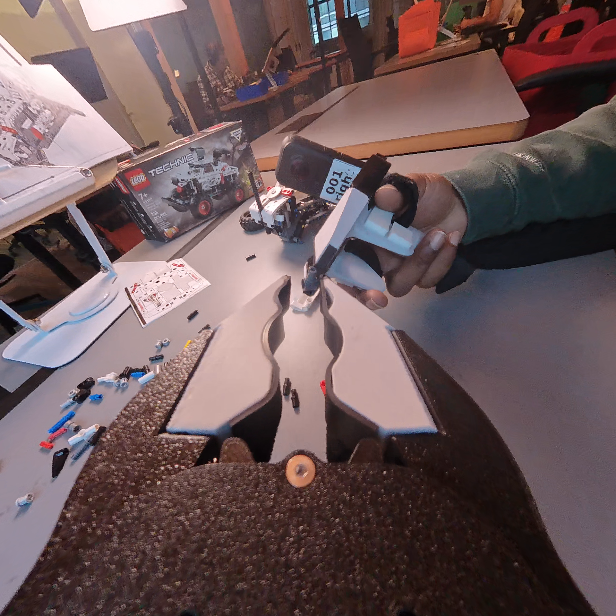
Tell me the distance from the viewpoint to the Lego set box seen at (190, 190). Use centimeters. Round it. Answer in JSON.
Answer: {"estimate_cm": 52}
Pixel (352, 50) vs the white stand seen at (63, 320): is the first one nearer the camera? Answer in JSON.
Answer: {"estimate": false}
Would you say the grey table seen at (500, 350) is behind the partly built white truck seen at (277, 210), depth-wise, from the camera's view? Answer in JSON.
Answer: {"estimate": false}
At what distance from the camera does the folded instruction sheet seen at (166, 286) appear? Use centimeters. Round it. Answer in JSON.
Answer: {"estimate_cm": 41}
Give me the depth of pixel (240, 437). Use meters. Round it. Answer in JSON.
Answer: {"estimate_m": 0.07}
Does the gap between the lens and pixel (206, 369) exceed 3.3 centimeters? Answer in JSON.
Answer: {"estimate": true}
